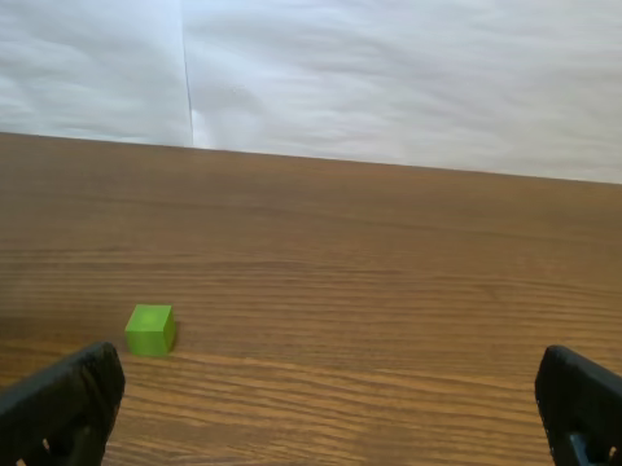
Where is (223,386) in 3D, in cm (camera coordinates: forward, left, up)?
(29.3, 6.0, -10.6)

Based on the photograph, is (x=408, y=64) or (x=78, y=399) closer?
(x=78, y=399)

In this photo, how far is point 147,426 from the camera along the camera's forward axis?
0.265 metres

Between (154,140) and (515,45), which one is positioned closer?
(515,45)

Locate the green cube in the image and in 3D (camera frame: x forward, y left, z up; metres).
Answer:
(150,329), at (0.303, 0.113, -0.068)

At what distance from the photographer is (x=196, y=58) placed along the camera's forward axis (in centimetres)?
58.0

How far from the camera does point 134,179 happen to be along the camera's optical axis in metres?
0.554

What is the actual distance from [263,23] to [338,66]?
110mm

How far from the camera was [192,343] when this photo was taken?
0.324m

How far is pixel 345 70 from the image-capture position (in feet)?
1.866

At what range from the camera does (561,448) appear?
0.282ft

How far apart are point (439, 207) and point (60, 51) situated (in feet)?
1.816

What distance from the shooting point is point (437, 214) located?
51.1 cm

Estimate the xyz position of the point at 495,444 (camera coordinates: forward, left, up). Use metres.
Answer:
(0.262, -0.117, -0.134)

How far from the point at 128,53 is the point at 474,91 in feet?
1.549

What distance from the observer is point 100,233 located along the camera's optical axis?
0.446 meters

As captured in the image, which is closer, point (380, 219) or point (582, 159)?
point (380, 219)

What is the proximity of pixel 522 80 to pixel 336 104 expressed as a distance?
0.250 metres

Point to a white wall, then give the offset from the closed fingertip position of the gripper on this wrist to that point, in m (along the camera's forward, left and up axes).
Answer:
(433, 78), offset (0.464, -0.160, 0.239)
